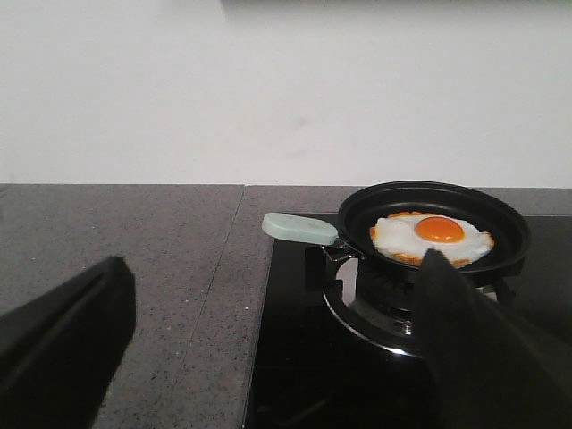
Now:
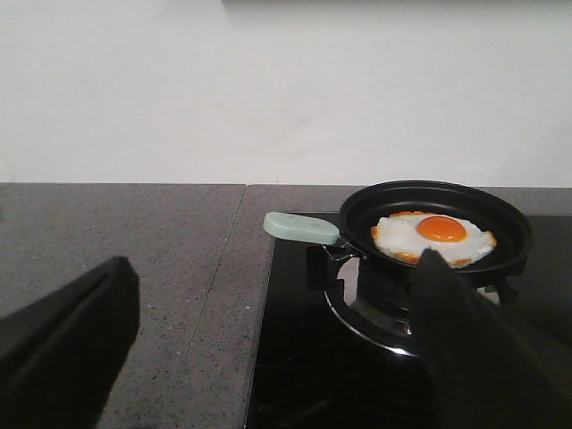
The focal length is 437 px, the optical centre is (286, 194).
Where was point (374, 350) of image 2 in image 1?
[373, 350]
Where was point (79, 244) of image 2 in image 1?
[79, 245]
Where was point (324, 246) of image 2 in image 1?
[323, 246]
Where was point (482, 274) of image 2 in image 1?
[480, 275]
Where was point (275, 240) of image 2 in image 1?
[274, 241]
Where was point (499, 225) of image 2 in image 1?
[496, 226]
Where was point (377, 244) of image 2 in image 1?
[375, 244]
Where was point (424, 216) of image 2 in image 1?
[423, 217]
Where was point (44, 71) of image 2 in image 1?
[43, 73]
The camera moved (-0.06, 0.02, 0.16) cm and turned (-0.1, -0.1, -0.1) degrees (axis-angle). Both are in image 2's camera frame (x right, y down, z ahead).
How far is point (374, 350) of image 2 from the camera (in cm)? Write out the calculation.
In image 1: (373, 350)
Lens distortion: small
Without the rotation = (373, 350) rotated by (0.1, 0.1, 0.1) degrees = (373, 349)
Shift in x = 373 - 374 = -1 px, too small to triangulate
Estimated depth ~ 37.0 cm
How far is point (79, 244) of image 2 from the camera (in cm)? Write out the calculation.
In image 1: (79, 245)
Lens distortion: small
Without the rotation = (79, 245) rotated by (0.1, 0.1, 0.1) degrees = (80, 244)
Shift in x = 80 - 79 = 1 px, too small to triangulate
Estimated depth ~ 54.3 cm
